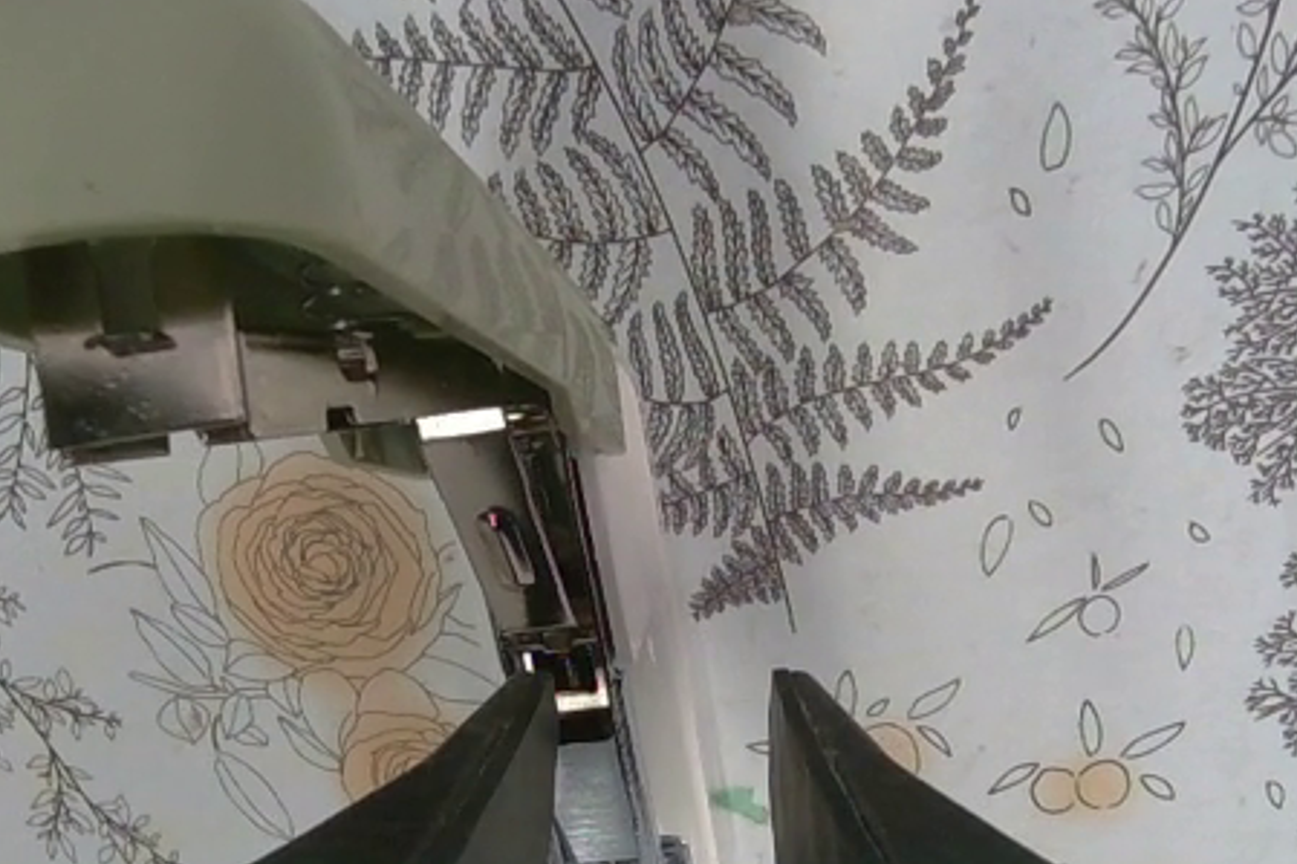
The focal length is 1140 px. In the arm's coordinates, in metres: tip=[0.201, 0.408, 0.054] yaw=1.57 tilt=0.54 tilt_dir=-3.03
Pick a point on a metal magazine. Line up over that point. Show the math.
Metal magazine: pixel (587, 801)
Spot straight below the gripper: (678, 602)
Gap right in the picture ≈ -0.012 m
Gap up in the picture ≈ -0.025 m
Picture right, in the arm's axes = (cos(yaw), sin(yaw)) = (cos(1.57), sin(1.57)) = (0.001, 1.000)
Picture up, in the arm's axes = (-sin(yaw), cos(yaw)) = (-1.000, 0.001)
Move = gap right × picture right + gap up × picture up = -0.012 × (0.001, 1.000) + (-0.025) × (-1.000, 0.001) = (0.025, -0.012) m
New position = tip + move = (0.201, 0.408) + (0.025, -0.012) = (0.226, 0.396) m
Distance to move = √(0.025² + (-0.012)²) = 0.028 m
Lined up before moving (within 0.02 m)? 0.028 ≥ 0.02, so no
